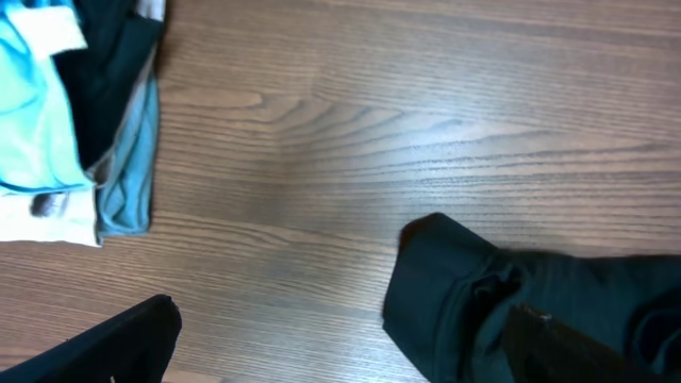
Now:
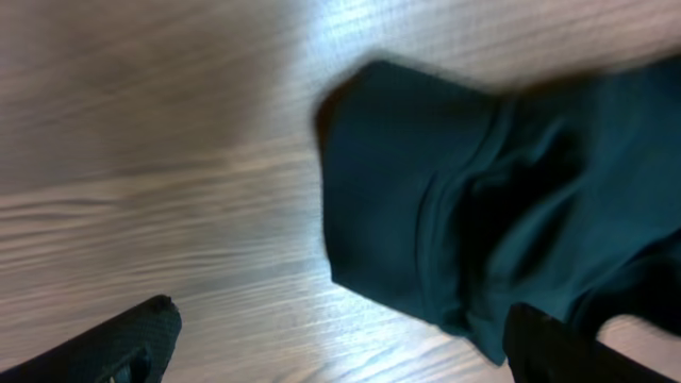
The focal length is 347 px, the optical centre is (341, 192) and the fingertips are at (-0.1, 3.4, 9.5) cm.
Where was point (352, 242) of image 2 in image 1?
[400, 308]
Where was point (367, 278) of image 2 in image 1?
[402, 334]
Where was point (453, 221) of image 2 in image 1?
[461, 316]
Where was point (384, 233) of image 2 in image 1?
[420, 309]
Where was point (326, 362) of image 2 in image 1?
out of view
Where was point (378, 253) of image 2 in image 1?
[413, 320]
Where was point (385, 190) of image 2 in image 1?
[427, 283]
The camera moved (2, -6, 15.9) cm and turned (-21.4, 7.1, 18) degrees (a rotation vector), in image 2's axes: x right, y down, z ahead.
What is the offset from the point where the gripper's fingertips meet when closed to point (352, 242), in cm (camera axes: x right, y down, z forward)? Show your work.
Same point in image 1: (400, 308)
Lens distortion: small
With the camera's turn undone = (400, 308) rotated by (21.4, -7.1, -18) degrees = (366, 160)
Shift in y = 160 - 242 = -82 px
Pixels from centre = 160 - 192 = -32 px
Depth = (focal length · move down - pixels from centre · move ahead) / shift = (347 · (-6) - (-32) · 15.9) / (-82) = (-2082 - (-508.8)) / (-82) = -1573.2 / (-82) = 19.2 cm
Right of the camera = (x - centre x) · depth / focal length = (352 - 341) · 19.2 / 347 = 0.6 cm
Down from the camera = (y - centre y) · depth / focal length = (242 - 192) · 19.2 / 347 = 2.8 cm
Offset = (right, down, depth) - fingertips = (0.6, 2.8, 19.2) - (-0.1, 3.4, 9.5) = (0.7, -0.6, 9.7) cm
Between the fingers? no
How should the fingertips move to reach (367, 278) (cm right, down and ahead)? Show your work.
Same point in image 1: (402, 334)
Lens distortion: small
With the camera's turn undone = (402, 334) rotated by (21.4, -7.1, -18) degrees = (374, 181)
Shift in y = 181 - 278 = -97 px
Pixels from centre = 181 - 192 = -11 px
Depth = (focal length · move down - pixels from centre · move ahead) / shift = (347 · (-6) - (-11) · 15.9) / (-97) = (-2082 - (-174.9)) / (-97) = -1907.1 / (-97) = 19.7 cm
Right of the camera = (x - centre x) · depth / focal length = (367 - 341) · 19.7 / 347 = 1.5 cm
Down from the camera = (y - centre y) · depth / focal length = (278 - 192) · 19.7 / 347 = 4.9 cm
Offset = (right, down, depth) - fingertips = (1.5, 4.9, 19.7) - (-0.1, 3.4, 9.5) = (1.6, 1.5, 10.2) cm
Between the fingers? no
